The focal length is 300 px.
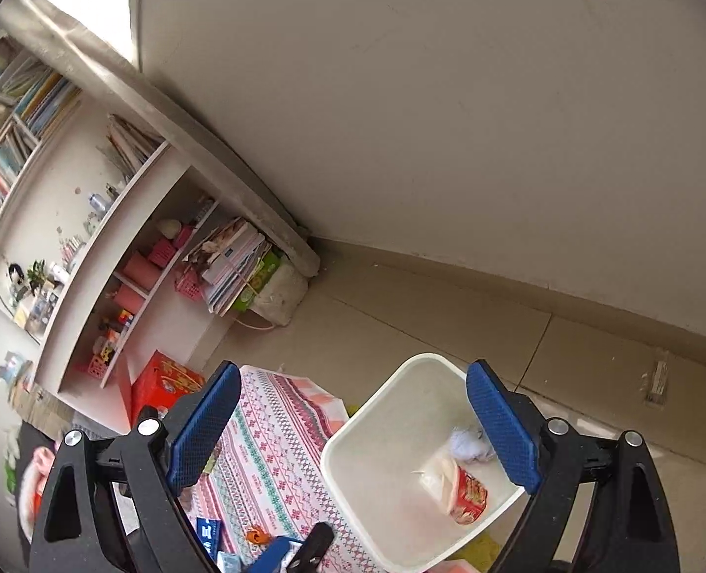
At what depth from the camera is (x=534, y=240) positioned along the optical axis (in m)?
0.406

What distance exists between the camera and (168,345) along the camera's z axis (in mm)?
1241

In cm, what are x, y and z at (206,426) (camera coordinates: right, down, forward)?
(-4.4, 4.2, 7.6)

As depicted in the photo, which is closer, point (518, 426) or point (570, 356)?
point (518, 426)

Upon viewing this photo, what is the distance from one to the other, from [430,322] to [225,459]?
553 mm

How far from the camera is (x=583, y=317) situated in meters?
0.446

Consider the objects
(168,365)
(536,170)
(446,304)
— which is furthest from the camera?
(168,365)

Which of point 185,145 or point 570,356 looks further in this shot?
point 185,145

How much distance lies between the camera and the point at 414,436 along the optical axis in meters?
0.425

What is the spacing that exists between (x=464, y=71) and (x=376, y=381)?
658mm

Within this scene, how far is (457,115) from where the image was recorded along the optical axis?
0.316 m

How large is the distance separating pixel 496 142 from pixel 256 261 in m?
0.856

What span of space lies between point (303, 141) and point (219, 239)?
0.519 metres

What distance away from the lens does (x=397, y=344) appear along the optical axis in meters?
0.739

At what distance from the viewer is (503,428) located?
7.6 centimetres

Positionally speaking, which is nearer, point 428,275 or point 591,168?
point 591,168

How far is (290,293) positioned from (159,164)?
2.111 feet

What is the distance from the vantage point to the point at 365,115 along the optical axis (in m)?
0.421

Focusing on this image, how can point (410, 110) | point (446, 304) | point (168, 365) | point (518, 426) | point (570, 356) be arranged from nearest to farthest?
point (518, 426)
point (410, 110)
point (570, 356)
point (446, 304)
point (168, 365)

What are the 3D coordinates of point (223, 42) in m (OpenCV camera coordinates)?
(-0.255, -0.475, 0.406)

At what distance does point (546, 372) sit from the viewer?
1.531 feet

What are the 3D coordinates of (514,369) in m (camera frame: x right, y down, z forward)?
(0.314, 0.163, 0.514)

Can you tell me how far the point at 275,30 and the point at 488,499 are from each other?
2.620 feet
